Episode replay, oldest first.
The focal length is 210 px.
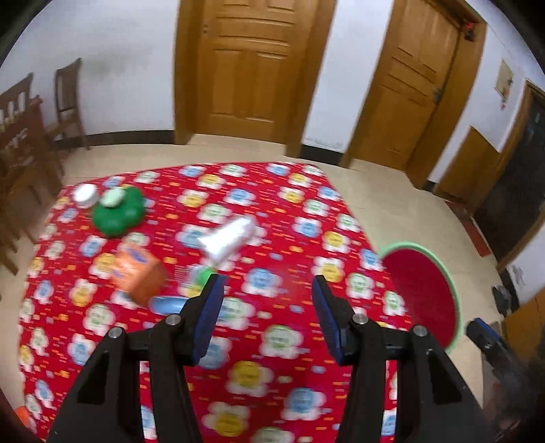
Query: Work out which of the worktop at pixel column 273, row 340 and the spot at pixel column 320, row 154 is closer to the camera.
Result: worktop at pixel column 273, row 340
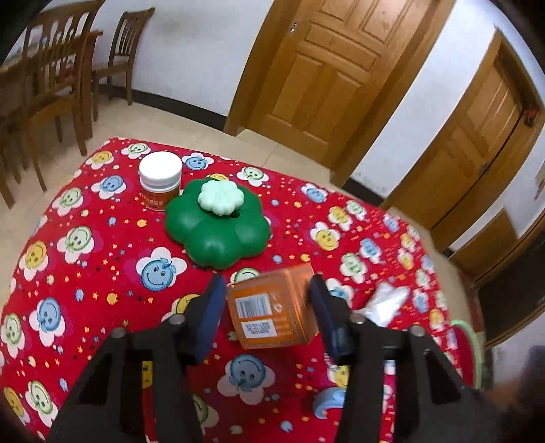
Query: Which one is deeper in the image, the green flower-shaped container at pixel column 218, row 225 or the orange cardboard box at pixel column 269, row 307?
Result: green flower-shaped container
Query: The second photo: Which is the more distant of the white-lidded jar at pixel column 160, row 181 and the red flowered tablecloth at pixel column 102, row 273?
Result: white-lidded jar
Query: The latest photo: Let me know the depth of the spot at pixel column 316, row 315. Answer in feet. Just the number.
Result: 0.3
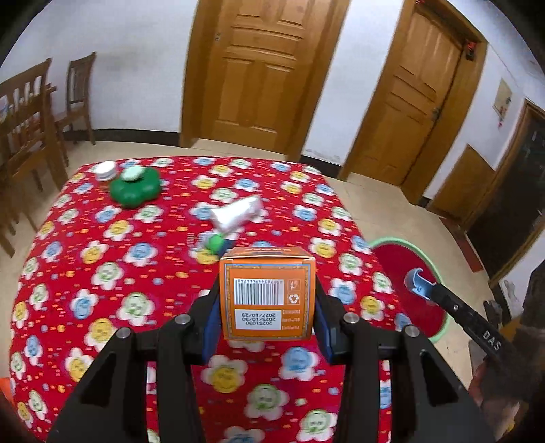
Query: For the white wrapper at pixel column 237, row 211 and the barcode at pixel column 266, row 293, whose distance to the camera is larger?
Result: white wrapper
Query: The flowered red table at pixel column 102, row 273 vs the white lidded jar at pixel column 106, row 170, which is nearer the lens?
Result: flowered red table
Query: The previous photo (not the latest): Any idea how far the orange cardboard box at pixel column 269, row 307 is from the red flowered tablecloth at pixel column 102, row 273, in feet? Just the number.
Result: 0.4
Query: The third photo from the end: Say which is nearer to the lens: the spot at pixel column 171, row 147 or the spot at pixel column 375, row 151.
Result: spot at pixel column 171, row 147
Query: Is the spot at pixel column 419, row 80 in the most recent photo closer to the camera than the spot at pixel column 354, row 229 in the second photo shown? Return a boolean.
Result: False
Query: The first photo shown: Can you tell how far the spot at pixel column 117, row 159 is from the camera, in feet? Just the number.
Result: 4.2
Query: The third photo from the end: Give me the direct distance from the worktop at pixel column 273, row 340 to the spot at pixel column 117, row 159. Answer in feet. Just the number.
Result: 5.7
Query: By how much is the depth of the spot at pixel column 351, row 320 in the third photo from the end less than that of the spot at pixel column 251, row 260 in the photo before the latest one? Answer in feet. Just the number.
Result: 0.4
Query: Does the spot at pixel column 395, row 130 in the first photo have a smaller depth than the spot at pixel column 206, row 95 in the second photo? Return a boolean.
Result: False
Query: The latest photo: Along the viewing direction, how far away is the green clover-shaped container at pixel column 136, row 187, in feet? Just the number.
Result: 0.9
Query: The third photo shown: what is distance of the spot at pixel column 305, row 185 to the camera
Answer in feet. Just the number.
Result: 1.3
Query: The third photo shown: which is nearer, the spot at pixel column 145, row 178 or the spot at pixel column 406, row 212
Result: spot at pixel column 145, row 178
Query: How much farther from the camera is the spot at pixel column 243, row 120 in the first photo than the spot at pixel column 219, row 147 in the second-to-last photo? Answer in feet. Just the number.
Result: 0.8
